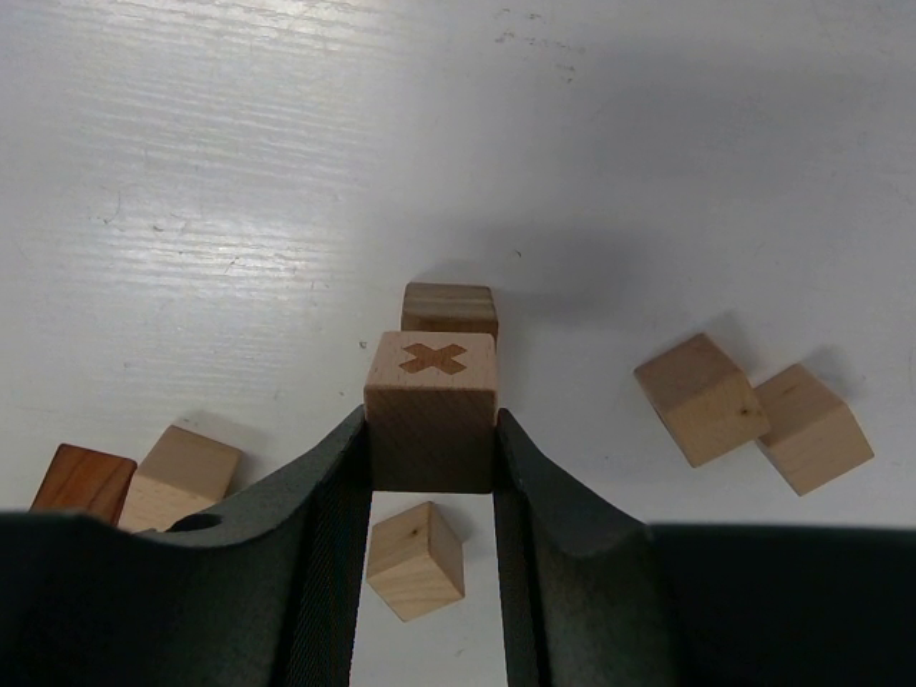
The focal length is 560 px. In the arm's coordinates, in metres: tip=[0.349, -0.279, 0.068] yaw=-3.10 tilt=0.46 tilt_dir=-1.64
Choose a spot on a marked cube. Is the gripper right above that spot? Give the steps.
Marked cube: at (431, 385)
Going straight down, the gripper lands at: (433, 413)
Gap right in the picture: about 0.000 m
Gap up in the picture: about 0.017 m
Picture right, in the arm's axes = (cos(yaw), sin(yaw)) = (cos(-3.10), sin(-3.10)) = (-0.999, -0.042)
Picture up, in the arm's axes = (-sin(yaw), cos(yaw)) = (0.042, -0.999)
Move = gap right * picture right + gap up * picture up = 0.000 * (-0.999, -0.042) + 0.017 * (0.042, -0.999) = (0.001, -0.017) m
Goal = tip + move = (0.349, -0.279) + (0.001, -0.017) = (0.350, -0.296) m
Length of the move = sqrt(0.001^2 + (-0.017)^2) = 0.017 m
Lined up (within 0.02 m)? 0.017 < 0.02, so yes
